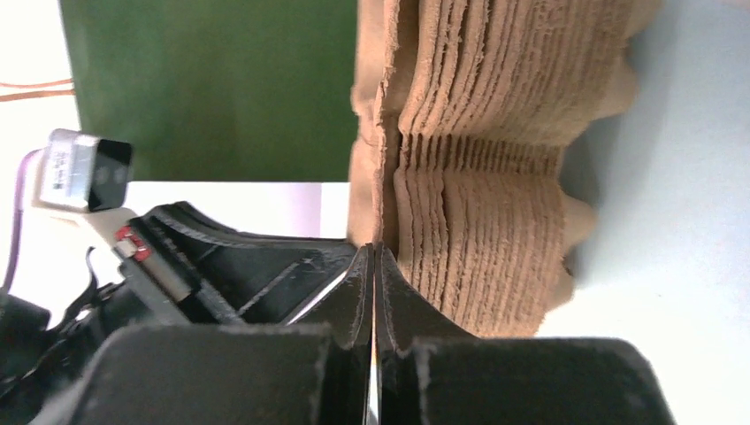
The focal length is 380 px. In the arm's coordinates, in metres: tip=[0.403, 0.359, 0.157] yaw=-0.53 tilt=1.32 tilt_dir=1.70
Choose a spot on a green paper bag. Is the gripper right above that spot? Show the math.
Green paper bag: at (214, 79)
Going straight down, the gripper lands at: (436, 252)
Gap right in the image ≈ -0.168 m
Gap up in the image ≈ 0.113 m
Image right, in the arm's axes = (cos(yaw), sin(yaw)) = (cos(-0.53), sin(-0.53)) = (0.863, -0.506)
Image up, in the arm's axes = (-sin(yaw), cos(yaw)) = (0.506, 0.863)
Move = gap right · image right + gap up · image up = -0.168 · (0.863, -0.506) + 0.113 · (0.506, 0.863) = (-0.088, 0.183) m
Target = tip + move = (0.403, 0.359) + (-0.088, 0.183) = (0.315, 0.542) m
Length of the move = √((-0.088)² + 0.183²) = 0.203 m
Lined up (within 0.02 m)? 0.203 ≥ 0.02, so no
